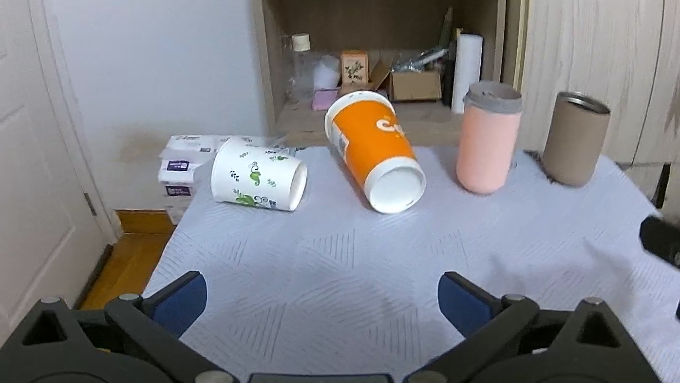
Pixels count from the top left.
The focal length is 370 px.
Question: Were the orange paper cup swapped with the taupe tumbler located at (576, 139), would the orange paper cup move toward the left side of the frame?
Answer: No.

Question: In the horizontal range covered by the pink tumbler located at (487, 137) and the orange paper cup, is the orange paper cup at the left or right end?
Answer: Left.

